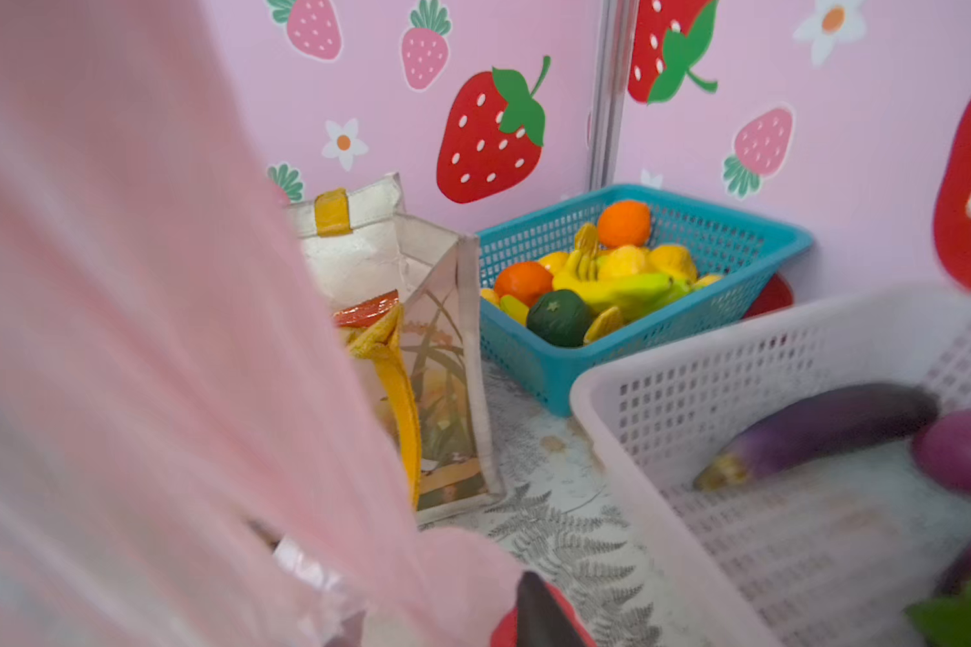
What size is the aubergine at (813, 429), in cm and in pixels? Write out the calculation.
Real span ~ 17.9 cm
Edges: (714, 458), (932, 395)
Apparent span = sqrt((932 - 714)**2 + (458 - 395)**2) = 227 px
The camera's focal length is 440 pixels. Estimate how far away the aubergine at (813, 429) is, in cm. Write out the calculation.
Distance = focal length * real span / apparent span = 440 * 17.9 / 227 = 34.7 cm
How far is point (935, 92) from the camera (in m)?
0.348
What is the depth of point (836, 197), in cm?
42.8
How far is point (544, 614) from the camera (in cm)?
7.8
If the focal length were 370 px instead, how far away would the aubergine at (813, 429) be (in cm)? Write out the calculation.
Distance = focal length * real span / apparent span = 370 * 17.9 / 227 = 29.2 cm
